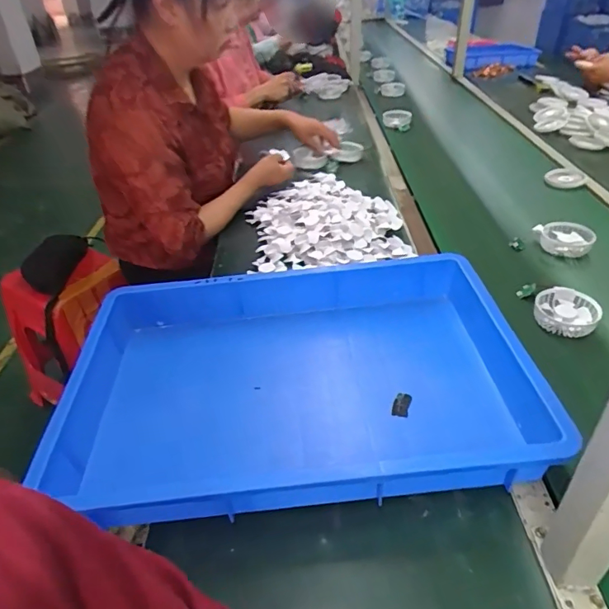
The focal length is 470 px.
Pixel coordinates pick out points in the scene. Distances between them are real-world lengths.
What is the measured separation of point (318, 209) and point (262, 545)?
0.646 m

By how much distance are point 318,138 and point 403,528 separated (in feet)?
3.309

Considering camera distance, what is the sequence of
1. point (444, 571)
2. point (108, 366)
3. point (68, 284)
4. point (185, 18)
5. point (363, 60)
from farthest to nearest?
point (363, 60), point (68, 284), point (185, 18), point (108, 366), point (444, 571)

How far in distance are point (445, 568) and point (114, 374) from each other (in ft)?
1.631

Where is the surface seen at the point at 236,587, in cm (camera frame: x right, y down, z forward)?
(-6.8, 28.2, 46.9)

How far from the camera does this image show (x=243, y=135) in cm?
123.2

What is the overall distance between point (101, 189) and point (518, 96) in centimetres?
155.6

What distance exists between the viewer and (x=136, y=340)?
0.732m

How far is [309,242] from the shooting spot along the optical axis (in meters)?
0.902

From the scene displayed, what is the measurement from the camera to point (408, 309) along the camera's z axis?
767 mm

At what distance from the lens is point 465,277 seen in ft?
2.286

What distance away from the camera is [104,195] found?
101.3 centimetres

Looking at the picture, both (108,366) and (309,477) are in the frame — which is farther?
(108,366)

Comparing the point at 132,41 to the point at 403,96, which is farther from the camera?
the point at 403,96

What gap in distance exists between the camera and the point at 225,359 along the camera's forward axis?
70.8cm

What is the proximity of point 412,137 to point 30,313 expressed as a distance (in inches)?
46.26

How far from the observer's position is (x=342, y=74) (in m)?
1.810

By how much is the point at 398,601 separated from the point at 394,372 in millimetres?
283

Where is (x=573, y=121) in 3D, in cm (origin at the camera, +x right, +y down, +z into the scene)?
(75.2, -51.2, 131.9)

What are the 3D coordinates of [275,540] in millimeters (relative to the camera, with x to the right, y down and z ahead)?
(-31, 249, 495)

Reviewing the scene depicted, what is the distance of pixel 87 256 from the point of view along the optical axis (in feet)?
4.259

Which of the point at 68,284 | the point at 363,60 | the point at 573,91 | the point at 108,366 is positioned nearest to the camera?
the point at 108,366

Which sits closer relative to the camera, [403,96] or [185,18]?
[185,18]
